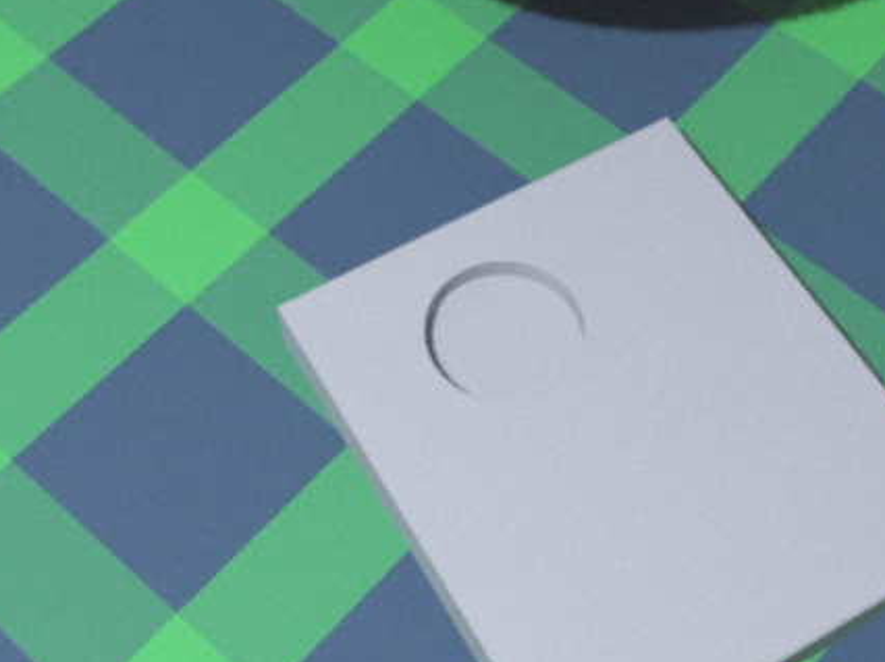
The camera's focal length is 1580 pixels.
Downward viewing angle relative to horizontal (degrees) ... 61°
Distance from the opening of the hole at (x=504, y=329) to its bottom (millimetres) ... 5 mm
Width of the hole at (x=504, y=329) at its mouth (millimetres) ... 26 mm
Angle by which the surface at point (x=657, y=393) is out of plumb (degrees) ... 90°
